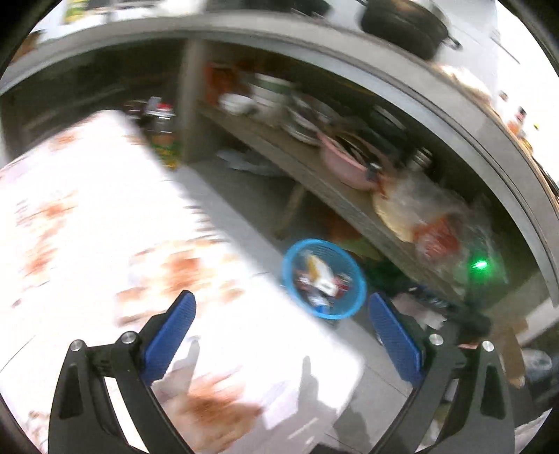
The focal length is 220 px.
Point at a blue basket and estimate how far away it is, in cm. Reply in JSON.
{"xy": [334, 256], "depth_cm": 65.0}
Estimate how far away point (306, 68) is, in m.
0.775
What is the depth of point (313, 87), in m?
0.794
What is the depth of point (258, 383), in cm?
15.1
